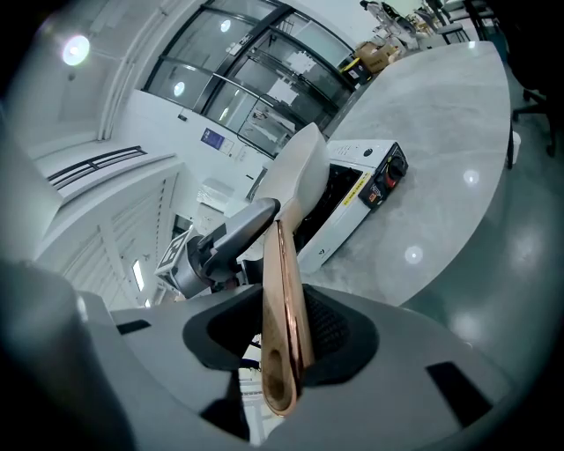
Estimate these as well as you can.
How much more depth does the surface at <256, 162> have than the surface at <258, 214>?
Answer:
234 cm.
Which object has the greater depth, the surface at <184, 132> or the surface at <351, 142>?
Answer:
The surface at <184, 132>.
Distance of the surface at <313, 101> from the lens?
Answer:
213 cm.
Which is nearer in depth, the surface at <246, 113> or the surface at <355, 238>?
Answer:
The surface at <355, 238>.
